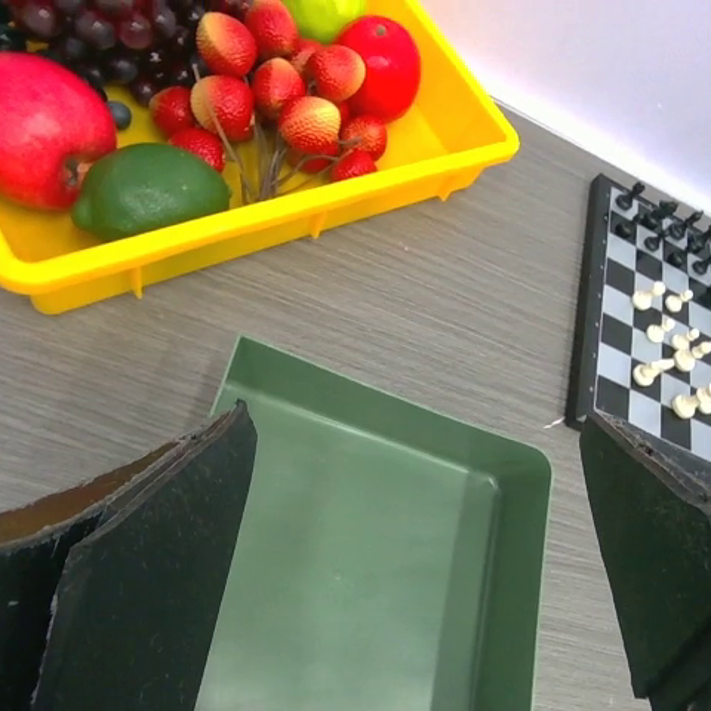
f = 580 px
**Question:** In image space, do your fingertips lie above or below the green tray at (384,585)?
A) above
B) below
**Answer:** A

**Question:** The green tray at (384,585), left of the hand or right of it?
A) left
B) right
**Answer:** A

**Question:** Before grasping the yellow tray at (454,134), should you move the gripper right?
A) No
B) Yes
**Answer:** B

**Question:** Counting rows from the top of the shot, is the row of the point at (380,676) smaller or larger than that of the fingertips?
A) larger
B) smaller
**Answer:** A

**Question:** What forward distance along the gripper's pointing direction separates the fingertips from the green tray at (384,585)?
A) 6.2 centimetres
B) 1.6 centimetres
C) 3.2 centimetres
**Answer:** C

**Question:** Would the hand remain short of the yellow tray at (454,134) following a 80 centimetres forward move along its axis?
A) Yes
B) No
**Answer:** B

